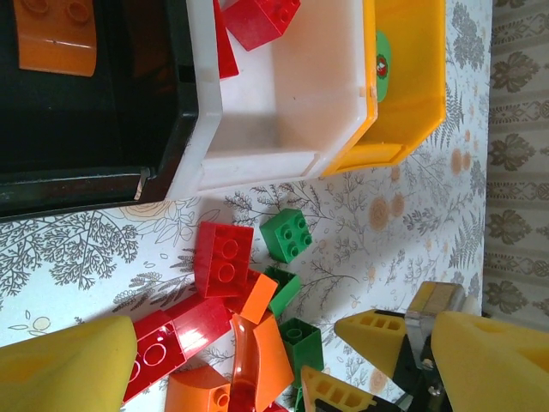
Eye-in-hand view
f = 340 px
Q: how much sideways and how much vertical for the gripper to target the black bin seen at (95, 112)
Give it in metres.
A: left by 0.102, up by 0.039
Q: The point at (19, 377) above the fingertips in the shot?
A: no
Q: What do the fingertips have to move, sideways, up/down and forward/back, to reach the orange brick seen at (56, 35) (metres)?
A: left by 0.107, up by 0.076, forward by 0.106
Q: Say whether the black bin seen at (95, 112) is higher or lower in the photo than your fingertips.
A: higher
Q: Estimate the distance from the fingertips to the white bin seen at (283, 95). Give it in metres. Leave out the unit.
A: 0.201
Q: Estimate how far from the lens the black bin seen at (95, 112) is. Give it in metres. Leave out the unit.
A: 0.182
